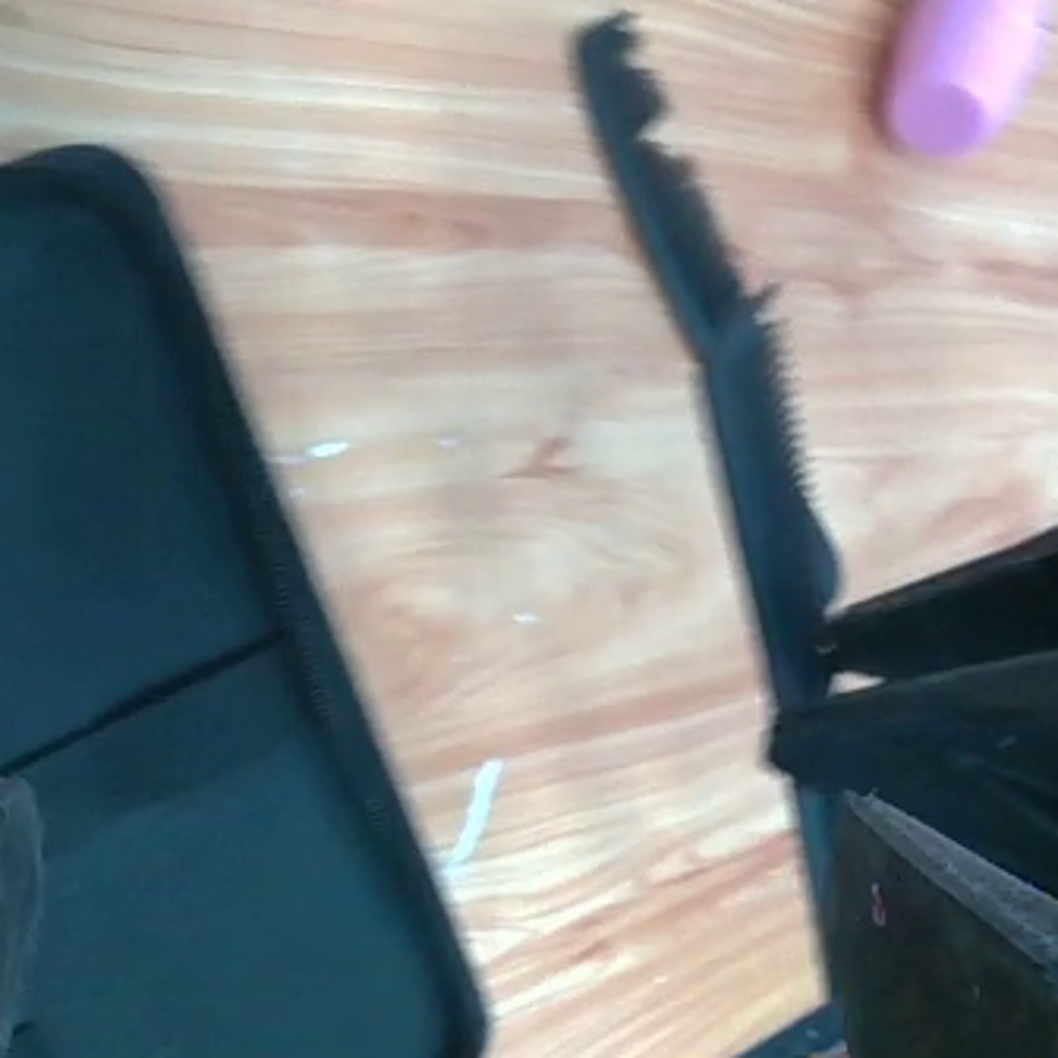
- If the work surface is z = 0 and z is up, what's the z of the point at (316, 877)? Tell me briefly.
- It's 35 mm up.
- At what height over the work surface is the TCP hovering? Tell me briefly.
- The tips are 153 mm up.
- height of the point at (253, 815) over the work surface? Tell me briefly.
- It's 33 mm up.
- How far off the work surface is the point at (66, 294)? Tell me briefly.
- It's 33 mm up.
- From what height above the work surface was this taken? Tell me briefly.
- The camera is at 264 mm.
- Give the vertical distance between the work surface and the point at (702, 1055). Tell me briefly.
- It's 0 mm up.
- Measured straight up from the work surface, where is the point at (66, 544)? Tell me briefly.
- Its height is 27 mm.
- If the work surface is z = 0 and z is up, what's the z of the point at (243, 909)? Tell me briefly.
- It's 29 mm up.
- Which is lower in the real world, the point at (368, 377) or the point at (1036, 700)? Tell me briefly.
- It's the point at (368, 377).
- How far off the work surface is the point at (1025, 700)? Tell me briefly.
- It's 171 mm up.
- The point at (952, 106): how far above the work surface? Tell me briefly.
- It's 31 mm up.
